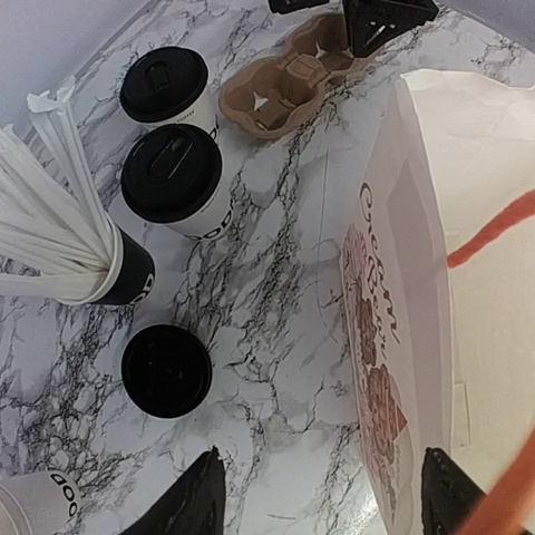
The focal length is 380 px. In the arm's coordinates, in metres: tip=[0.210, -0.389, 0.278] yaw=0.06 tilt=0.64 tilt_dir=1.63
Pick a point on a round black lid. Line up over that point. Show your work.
Round black lid: pixel (167, 370)
Spot straight below the gripper: (324, 387)
Gap right in the picture ≈ -0.152 m
Gap up in the picture ≈ 0.016 m
Picture right, in the arm's axes = (cos(yaw), sin(yaw)) = (cos(0.06), sin(0.06)) = (0.998, 0.060)
Picture up, in the arm's axes = (-sin(yaw), cos(yaw)) = (-0.060, 0.998)
Move = gap right × picture right + gap up × picture up = -0.152 × (0.998, 0.060) + 0.016 × (-0.060, 0.998) = (-0.153, 0.007) m
Goal = tip + move = (0.210, -0.389) + (-0.153, 0.007) = (0.057, -0.382) m
Length of the move = √((-0.153)² + 0.007²) = 0.153 m
Lined up before the move (within 0.02 m)? 0.153 ≥ 0.02, so no
